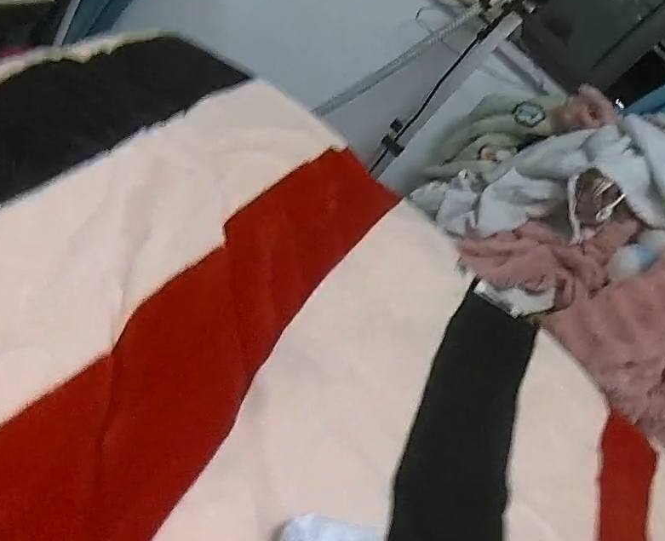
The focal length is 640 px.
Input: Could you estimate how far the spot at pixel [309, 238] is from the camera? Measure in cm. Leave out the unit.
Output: 51.4
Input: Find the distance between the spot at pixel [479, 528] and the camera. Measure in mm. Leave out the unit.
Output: 372
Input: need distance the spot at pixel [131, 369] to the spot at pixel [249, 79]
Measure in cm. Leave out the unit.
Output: 41.2
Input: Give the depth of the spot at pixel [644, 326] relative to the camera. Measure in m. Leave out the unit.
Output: 1.046
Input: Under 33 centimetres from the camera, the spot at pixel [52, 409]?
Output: Yep
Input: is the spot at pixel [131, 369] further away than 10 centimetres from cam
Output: Yep
